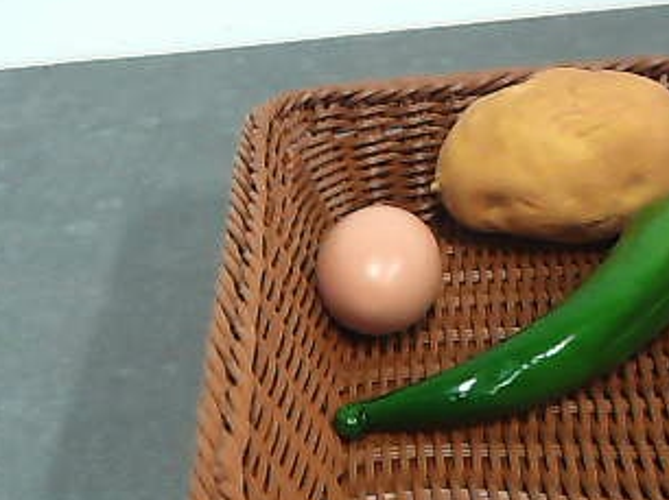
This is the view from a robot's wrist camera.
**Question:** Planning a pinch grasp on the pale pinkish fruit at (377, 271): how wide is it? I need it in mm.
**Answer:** about 42 mm

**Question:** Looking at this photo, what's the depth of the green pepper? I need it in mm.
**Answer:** about 304 mm

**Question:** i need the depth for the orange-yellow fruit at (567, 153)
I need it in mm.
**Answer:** about 356 mm

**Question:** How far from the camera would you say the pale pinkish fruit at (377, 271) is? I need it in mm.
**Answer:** about 330 mm

